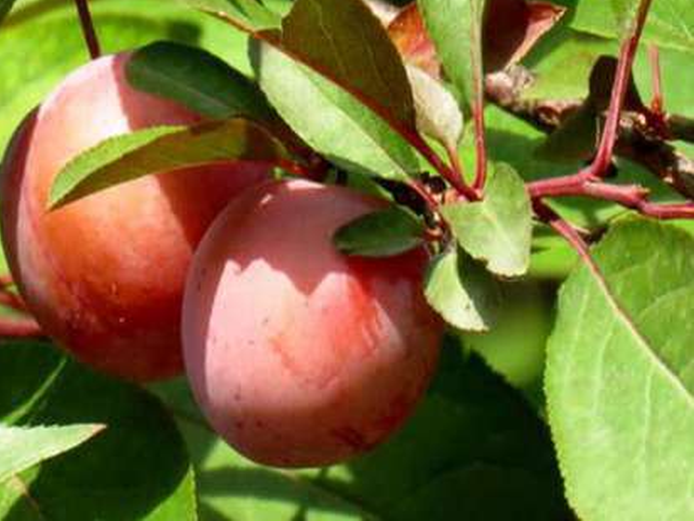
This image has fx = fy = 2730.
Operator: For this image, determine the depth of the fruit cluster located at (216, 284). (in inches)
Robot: 15.8 inches or so.
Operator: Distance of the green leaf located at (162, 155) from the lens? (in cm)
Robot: 39.1 centimetres.
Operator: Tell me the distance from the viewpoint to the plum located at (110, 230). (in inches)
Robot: It's roughly 16.2 inches from the lens.
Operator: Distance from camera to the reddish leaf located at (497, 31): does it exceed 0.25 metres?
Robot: yep
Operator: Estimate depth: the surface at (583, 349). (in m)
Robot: 0.401 metres, roughly.
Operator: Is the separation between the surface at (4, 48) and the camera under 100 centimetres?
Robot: yep
